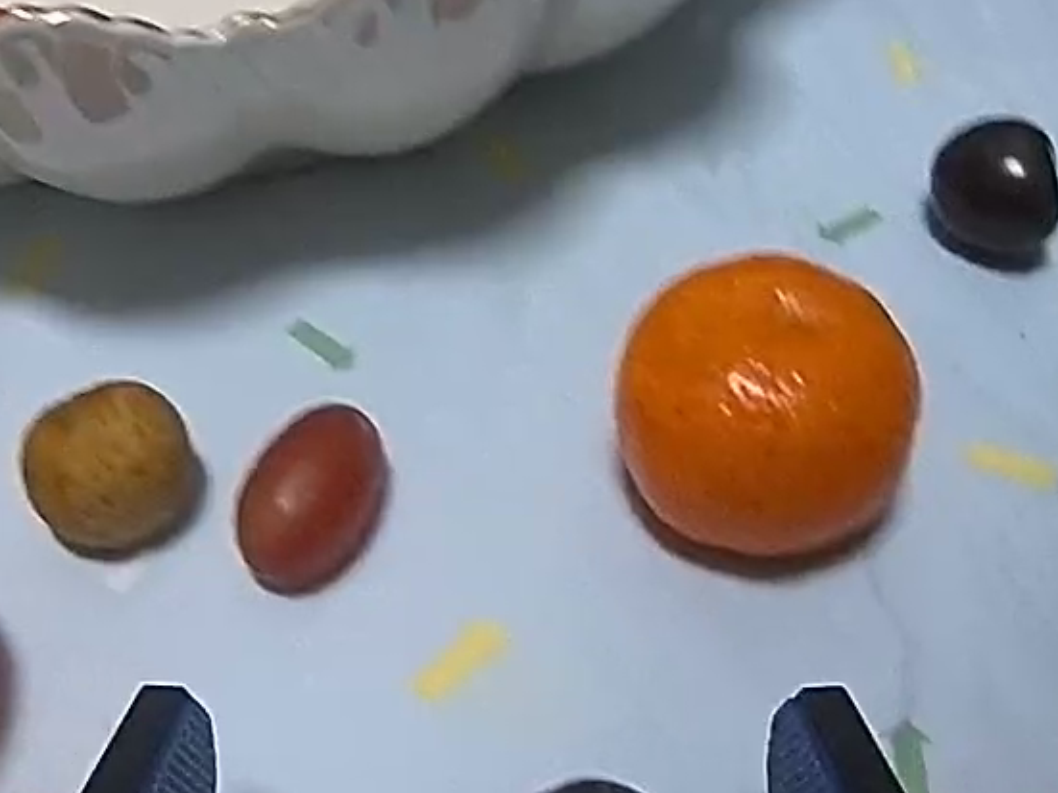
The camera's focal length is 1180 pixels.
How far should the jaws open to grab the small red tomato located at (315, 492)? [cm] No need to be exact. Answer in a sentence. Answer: A grasp on the small red tomato located at (315, 492) requires a jaw opening of about 2cm.
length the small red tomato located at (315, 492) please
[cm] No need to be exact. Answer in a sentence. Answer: End to end, the small red tomato located at (315, 492) spans about 3cm.
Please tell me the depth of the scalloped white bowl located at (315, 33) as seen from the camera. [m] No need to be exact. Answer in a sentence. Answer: The estimated depth of the scalloped white bowl located at (315, 33) from the camera is 0.17m.
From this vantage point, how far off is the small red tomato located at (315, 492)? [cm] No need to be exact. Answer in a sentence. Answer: Seen from the camera, the small red tomato located at (315, 492) lies at a depth of 17cm.
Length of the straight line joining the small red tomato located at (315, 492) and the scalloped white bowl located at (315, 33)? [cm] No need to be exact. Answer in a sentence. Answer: Going straight from the small red tomato located at (315, 492) to the scalloped white bowl located at (315, 33) covers 7cm.
